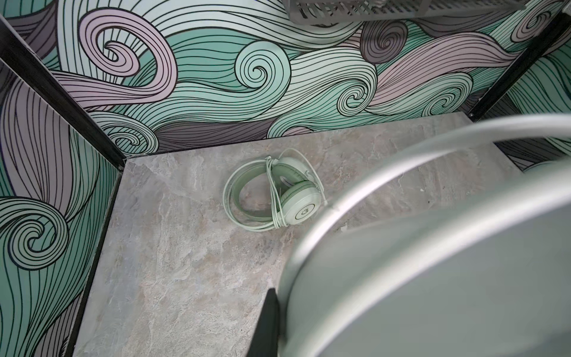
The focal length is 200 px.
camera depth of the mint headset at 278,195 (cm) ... 43.2
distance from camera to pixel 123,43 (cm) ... 40.5
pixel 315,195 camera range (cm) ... 42.6
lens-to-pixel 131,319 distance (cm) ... 38.7
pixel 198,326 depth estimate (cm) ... 38.1
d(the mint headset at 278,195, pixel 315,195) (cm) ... 8.0
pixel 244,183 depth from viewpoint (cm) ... 52.9
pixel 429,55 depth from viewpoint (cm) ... 54.6
